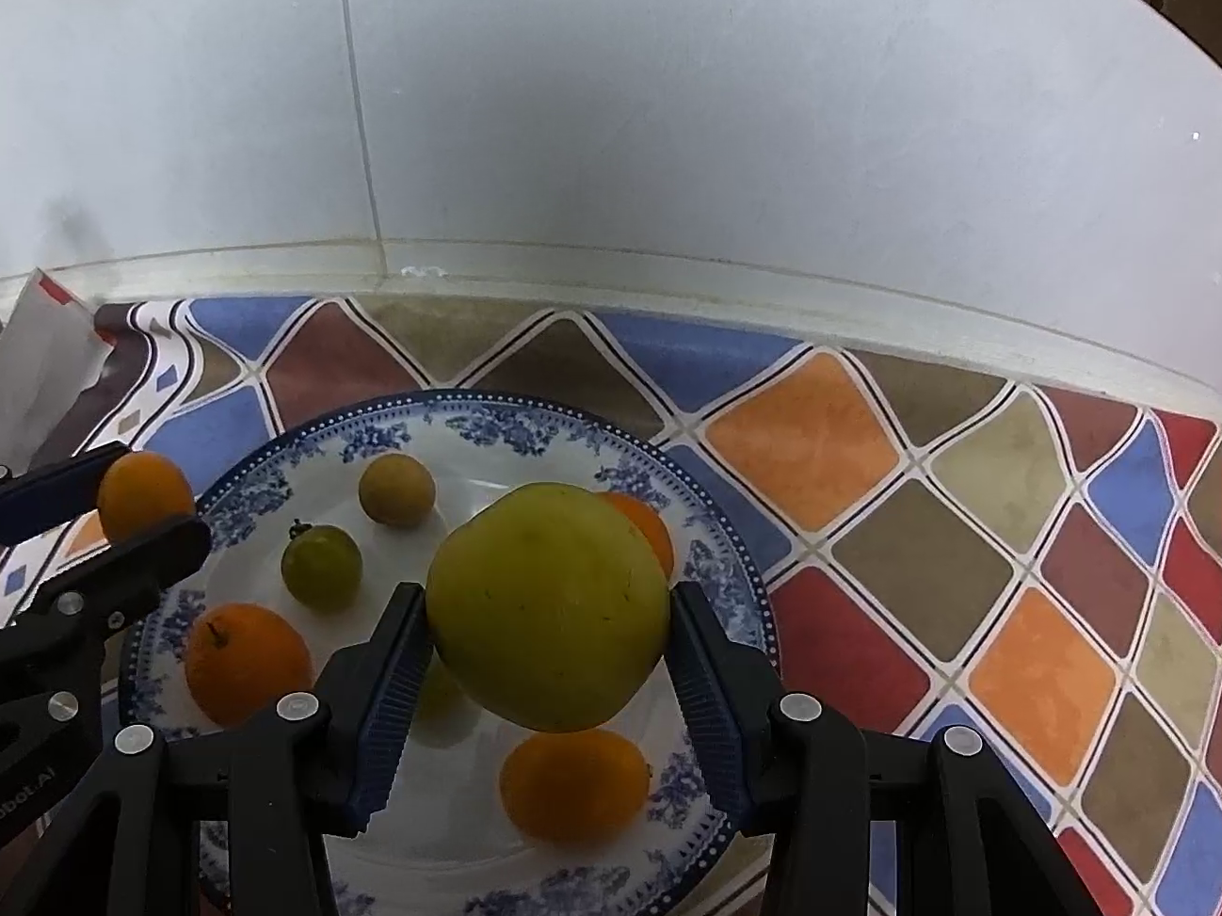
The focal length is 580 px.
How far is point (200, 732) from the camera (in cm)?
14.2
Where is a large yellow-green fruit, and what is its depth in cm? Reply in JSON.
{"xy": [552, 606], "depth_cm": 9.2}
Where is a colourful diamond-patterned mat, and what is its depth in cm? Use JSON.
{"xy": [1011, 545], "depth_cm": 19.3}
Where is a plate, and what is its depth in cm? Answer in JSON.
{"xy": [446, 893], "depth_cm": 11.5}
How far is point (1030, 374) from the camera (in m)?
0.209
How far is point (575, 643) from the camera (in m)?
0.091
